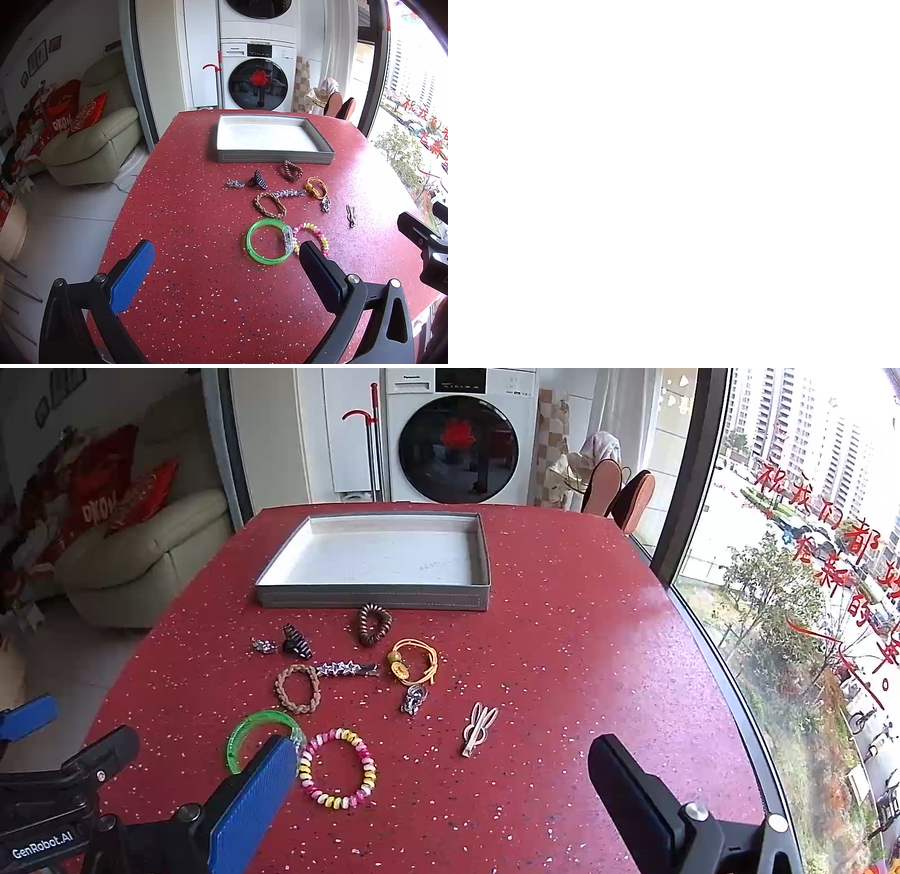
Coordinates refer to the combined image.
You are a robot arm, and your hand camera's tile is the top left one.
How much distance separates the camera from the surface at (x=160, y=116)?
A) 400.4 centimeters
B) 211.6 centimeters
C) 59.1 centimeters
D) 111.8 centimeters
D

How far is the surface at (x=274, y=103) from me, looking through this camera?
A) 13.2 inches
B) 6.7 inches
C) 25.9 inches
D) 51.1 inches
D

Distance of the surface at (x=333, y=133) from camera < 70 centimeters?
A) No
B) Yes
B

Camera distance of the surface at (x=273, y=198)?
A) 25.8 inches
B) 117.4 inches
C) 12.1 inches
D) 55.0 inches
C

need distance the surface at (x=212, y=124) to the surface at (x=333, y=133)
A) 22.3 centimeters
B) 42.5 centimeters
B

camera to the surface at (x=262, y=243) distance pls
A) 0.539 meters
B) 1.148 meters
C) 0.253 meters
C

